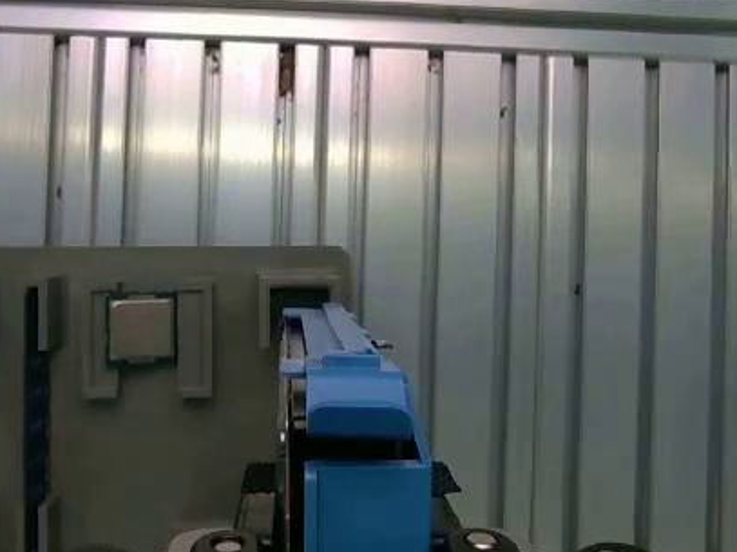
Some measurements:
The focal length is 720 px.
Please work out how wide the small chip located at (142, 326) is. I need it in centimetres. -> Around 3.2 cm.
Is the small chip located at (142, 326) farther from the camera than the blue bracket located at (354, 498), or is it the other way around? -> The small chip.
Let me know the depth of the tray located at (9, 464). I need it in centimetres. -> Around 36.1 cm.
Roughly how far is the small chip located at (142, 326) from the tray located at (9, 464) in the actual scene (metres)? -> Around 0.098 m.
